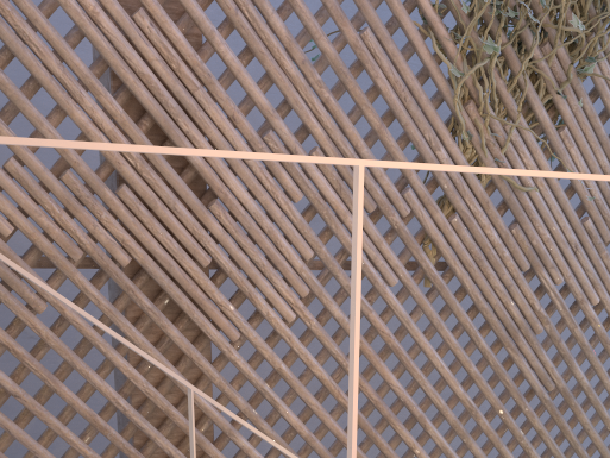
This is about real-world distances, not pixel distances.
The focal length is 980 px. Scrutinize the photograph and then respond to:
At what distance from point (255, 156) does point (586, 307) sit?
92.4 inches

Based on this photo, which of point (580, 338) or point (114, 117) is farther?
point (580, 338)

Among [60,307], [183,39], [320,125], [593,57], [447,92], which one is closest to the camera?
[60,307]

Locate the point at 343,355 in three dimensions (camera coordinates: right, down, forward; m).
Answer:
(0.11, 0.35, 3.02)

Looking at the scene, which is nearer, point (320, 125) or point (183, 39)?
point (183, 39)

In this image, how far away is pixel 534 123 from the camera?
11.1 ft

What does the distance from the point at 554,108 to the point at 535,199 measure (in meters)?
0.29

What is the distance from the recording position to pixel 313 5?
15.0 feet

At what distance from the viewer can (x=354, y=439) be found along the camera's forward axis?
146 cm

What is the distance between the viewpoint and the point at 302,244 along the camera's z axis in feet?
9.67

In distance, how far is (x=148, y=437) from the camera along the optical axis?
275 centimetres

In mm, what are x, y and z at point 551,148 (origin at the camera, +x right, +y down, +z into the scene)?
(789, -241, 3456)

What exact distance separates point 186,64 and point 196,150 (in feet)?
5.04

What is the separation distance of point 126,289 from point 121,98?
45 centimetres

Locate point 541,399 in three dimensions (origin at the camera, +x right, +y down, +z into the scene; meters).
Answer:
(0.81, 0.54, 3.42)

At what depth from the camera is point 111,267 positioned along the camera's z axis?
2.68 metres

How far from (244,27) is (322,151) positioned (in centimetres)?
38

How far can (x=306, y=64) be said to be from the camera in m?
2.95

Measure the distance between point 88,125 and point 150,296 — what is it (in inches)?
17.2

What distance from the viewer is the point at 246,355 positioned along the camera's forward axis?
14.7ft

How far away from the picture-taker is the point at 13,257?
2.57 meters

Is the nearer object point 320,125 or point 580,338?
point 320,125

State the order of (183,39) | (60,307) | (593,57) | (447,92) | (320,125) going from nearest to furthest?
(60,307)
(183,39)
(320,125)
(447,92)
(593,57)
